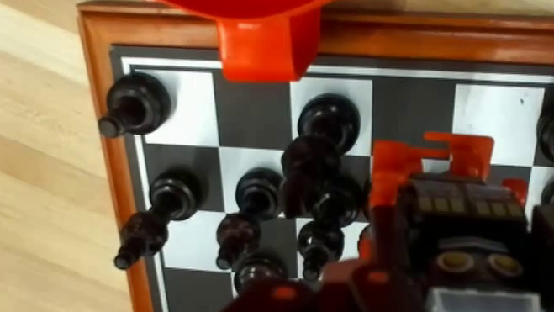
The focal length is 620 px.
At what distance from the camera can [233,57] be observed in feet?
0.80

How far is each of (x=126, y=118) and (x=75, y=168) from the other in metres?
0.10

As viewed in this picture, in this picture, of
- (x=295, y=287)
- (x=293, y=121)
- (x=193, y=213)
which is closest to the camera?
(x=295, y=287)

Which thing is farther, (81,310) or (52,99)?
(81,310)

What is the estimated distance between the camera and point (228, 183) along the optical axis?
1.101 ft

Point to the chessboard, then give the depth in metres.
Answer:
(509, 44), 0.267 metres

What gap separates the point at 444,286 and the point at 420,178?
1.91 inches

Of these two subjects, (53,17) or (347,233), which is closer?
(347,233)

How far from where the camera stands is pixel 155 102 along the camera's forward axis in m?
0.32

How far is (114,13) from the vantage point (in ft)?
1.05

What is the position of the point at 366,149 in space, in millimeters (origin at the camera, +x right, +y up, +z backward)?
(45, 3, -305)

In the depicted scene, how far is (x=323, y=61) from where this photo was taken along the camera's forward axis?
292mm

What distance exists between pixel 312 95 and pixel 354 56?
2.9 cm

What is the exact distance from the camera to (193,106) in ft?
1.05

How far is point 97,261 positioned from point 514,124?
273 mm

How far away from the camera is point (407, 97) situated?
28.8 centimetres

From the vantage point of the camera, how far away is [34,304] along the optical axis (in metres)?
0.44

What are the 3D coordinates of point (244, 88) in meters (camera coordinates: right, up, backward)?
(-0.015, 0.033, -0.310)
